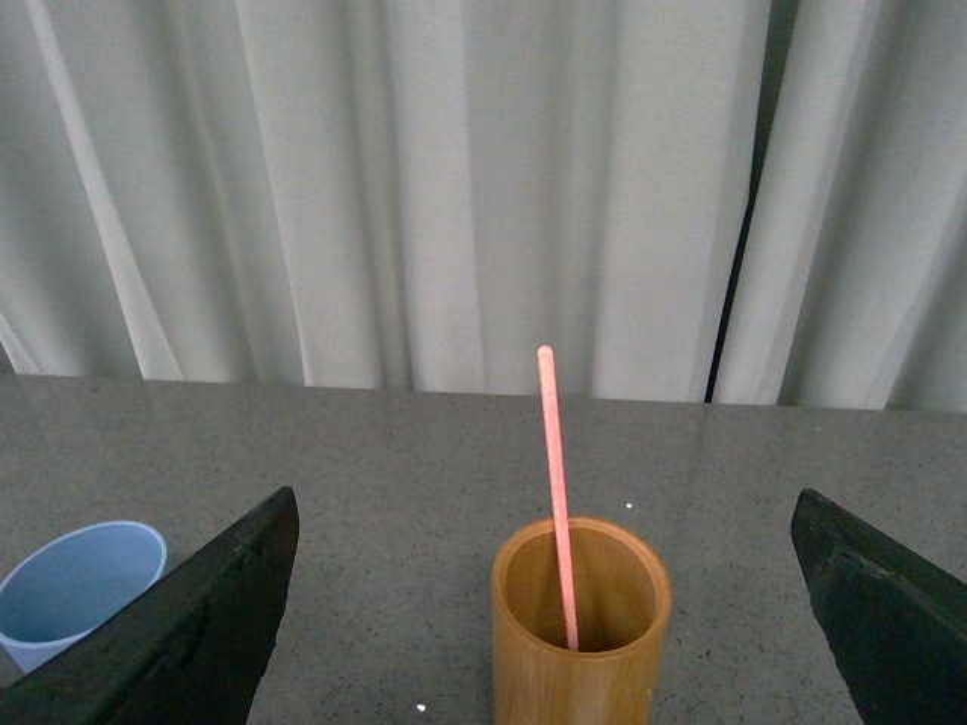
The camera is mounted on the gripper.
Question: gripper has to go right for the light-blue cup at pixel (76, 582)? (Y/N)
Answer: N

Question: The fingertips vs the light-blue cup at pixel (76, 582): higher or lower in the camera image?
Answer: higher

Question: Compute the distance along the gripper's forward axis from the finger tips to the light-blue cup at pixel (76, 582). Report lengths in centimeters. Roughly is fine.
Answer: 16 centimeters

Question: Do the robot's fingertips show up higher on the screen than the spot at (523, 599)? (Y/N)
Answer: Y

